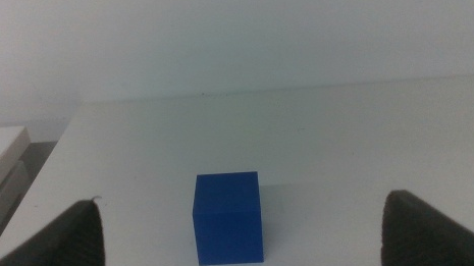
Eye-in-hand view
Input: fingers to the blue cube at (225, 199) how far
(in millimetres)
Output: 233 mm
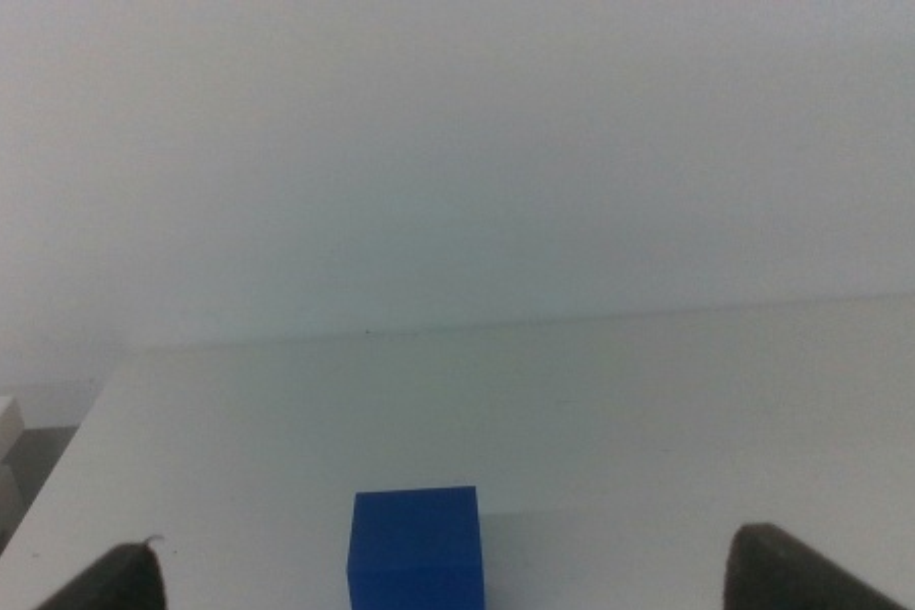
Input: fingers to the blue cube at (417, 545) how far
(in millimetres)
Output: 230 mm
